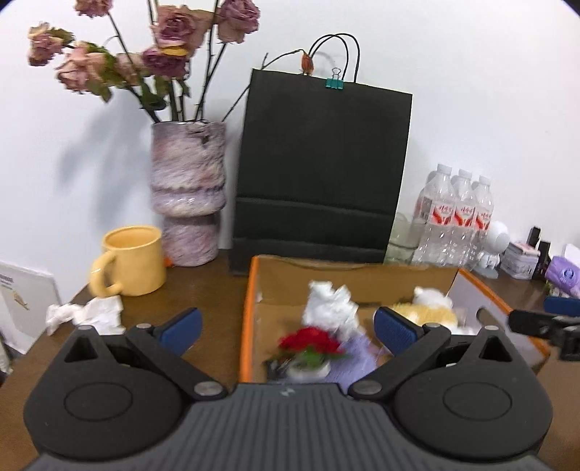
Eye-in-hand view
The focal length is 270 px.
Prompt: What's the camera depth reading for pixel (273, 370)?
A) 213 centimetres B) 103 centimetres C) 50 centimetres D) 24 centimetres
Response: D

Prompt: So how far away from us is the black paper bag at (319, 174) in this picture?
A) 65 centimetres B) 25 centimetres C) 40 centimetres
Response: C

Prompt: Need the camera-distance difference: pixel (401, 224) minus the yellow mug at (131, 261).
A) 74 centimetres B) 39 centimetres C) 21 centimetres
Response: C

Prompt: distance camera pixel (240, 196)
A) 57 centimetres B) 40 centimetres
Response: B

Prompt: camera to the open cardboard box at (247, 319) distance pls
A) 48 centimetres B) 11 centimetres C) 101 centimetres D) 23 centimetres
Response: D

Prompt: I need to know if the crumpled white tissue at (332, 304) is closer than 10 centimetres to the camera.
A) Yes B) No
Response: B

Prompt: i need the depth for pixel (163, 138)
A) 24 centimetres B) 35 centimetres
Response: B

